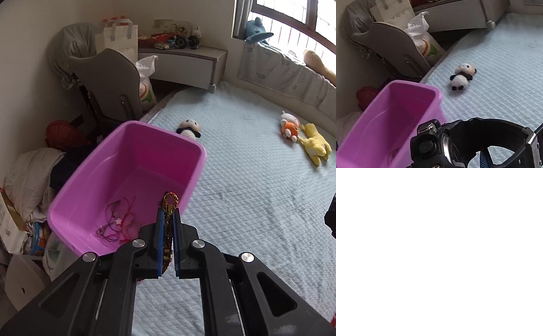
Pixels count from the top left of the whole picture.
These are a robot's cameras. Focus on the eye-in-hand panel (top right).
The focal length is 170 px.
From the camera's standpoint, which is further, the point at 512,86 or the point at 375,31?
the point at 375,31

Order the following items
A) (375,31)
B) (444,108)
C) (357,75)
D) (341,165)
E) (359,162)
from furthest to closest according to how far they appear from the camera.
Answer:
(357,75)
(375,31)
(444,108)
(359,162)
(341,165)

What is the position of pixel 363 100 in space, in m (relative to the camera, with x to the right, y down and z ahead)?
(-0.599, 0.106, 1.209)

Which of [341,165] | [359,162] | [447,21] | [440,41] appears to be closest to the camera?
[341,165]

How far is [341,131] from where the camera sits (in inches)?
39.20

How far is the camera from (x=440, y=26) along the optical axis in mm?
1024

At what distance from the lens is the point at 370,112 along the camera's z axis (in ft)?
1.716

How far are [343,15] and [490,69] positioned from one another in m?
1.207

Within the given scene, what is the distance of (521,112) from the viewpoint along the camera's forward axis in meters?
0.485

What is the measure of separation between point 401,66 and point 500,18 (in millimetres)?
735

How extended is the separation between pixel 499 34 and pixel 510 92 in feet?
1.524

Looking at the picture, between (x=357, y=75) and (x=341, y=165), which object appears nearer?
(x=341, y=165)

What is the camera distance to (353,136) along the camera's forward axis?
475 mm

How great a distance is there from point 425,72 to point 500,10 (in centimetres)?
60.4

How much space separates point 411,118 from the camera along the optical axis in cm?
64.7

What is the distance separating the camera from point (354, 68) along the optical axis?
4.261ft

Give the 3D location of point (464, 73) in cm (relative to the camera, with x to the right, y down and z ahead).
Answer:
(10.2, -4.6, 68.4)

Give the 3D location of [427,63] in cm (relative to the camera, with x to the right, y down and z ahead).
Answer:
(-6.9, -12.7, 99.0)

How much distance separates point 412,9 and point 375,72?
28.62 inches

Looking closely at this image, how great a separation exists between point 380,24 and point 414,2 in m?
0.491

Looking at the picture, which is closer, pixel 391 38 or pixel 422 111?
pixel 422 111

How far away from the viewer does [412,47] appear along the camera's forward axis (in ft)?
2.766

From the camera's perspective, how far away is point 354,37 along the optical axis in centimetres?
90.0
